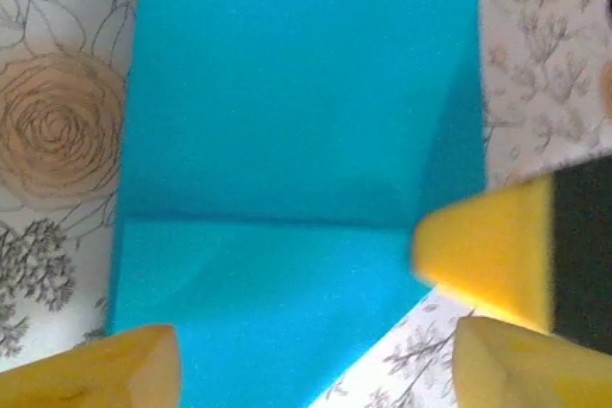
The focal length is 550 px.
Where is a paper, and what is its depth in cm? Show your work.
Location: (306, 108)
Edge pixels: (124, 149), (484, 178)
Apparent span = √((484 - 124)² + (178 - 149)²) = 361 px
Physical span ≈ 10.3 cm
Distance from the camera = focal length · physical span / apparent span = 550 · 10.3 / 361 = 15.7 cm
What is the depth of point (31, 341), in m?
0.14
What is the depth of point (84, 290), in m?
0.14
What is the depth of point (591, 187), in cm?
11.8
